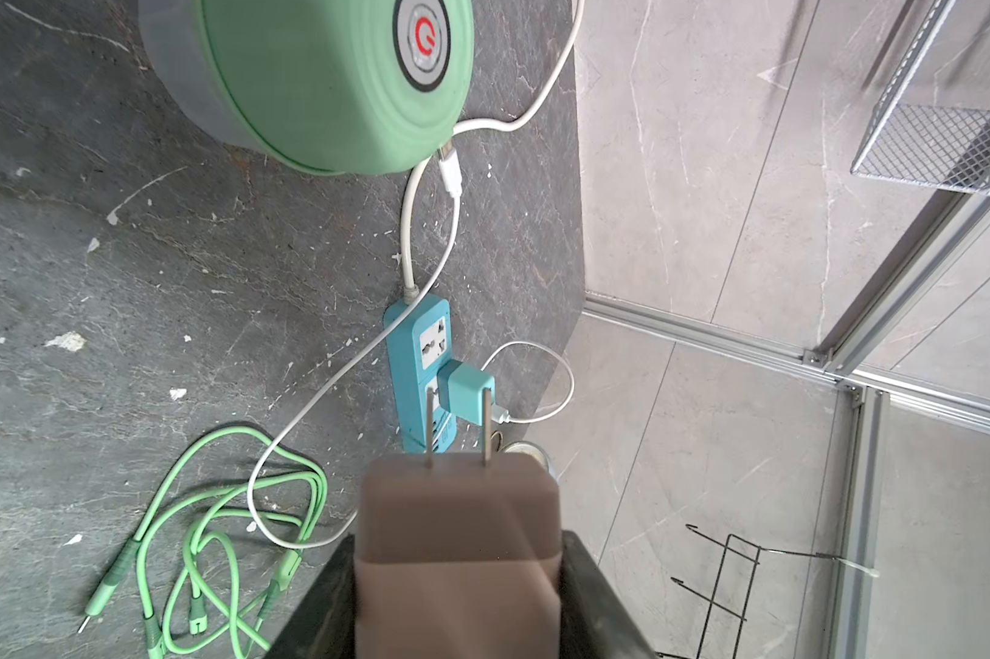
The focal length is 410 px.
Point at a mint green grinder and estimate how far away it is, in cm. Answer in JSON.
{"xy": [324, 76], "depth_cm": 12.1}
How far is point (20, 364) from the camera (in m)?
0.16
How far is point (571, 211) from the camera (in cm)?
62.9
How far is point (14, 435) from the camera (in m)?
0.16
